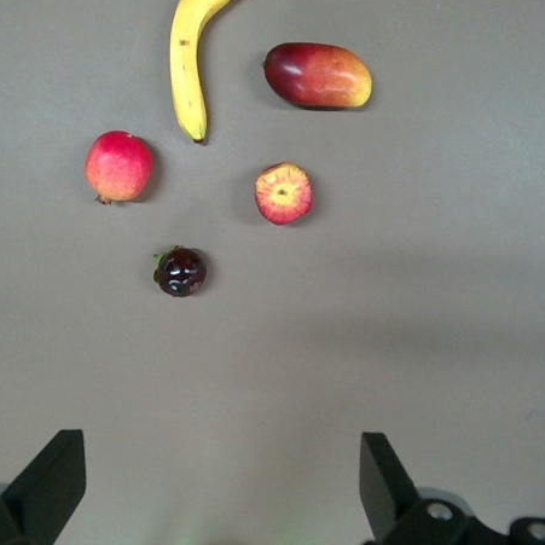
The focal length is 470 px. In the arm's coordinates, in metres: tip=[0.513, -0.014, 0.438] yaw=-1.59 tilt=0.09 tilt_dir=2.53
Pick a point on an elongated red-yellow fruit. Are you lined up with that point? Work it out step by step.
Elongated red-yellow fruit: pixel (311, 74)
Going straight down, the gripper lands at: (260, 272)
Offset right in the image ≈ 0.061 m
Offset up in the image ≈ 0.224 m
Image right, in the arm's axes = (cos(yaw), sin(yaw)) = (cos(-1.59), sin(-1.59)) = (-0.019, -1.000)
Image up, in the arm's axes = (-sin(yaw), cos(yaw)) = (1.000, -0.019)
Move = offset right × image right + offset up × image up = 0.061 × (-0.019, -1.000) + 0.224 × (1.000, -0.019) = (0.223, -0.065) m
Goal = tip + move = (0.513, -0.014) + (0.223, -0.065) = (0.736, -0.079) m
Length of the move = √(0.223² + (-0.065)²) = 0.232 m
Lined up (within 0.02 m)? 0.232 ≥ 0.02, so no
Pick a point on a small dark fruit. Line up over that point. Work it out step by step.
Small dark fruit: pixel (181, 271)
Going straight down, the gripper lands at: (260, 272)
Offset right in the image ≈ -0.091 m
Offset up in the image ≈ 0.010 m
Image right, in the arm's axes = (cos(yaw), sin(yaw)) = (cos(-1.59), sin(-1.59)) = (-0.019, -1.000)
Image up, in the arm's axes = (-sin(yaw), cos(yaw)) = (1.000, -0.019)
Move = offset right × image right + offset up × image up = -0.091 × (-0.019, -1.000) + 0.010 × (1.000, -0.019) = (0.012, 0.091) m
Goal = tip + move = (0.513, -0.014) + (0.012, 0.091) = (0.525, 0.077) m
Length of the move = √(0.012² + 0.091²) = 0.092 m
Lined up before the move (within 0.02 m)? 0.092 ≥ 0.02, so no
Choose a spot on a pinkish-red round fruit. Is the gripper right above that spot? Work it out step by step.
Pinkish-red round fruit: pixel (120, 162)
Going straight down, the gripper lands at: (260, 272)
Offset right in the image ≈ -0.150 m
Offset up in the image ≈ 0.136 m
Image right, in the arm's axes = (cos(yaw), sin(yaw)) = (cos(-1.59), sin(-1.59)) = (-0.019, -1.000)
Image up, in the arm's axes = (-sin(yaw), cos(yaw)) = (1.000, -0.019)
Move = offset right × image right + offset up × image up = -0.150 × (-0.019, -1.000) + 0.136 × (1.000, -0.019) = (0.139, 0.147) m
Goal = tip + move = (0.513, -0.014) + (0.139, 0.147) = (0.652, 0.133) m
Length of the move = √(0.139² + 0.147²) = 0.202 m
Lined up (within 0.02 m)? 0.202 ≥ 0.02, so no
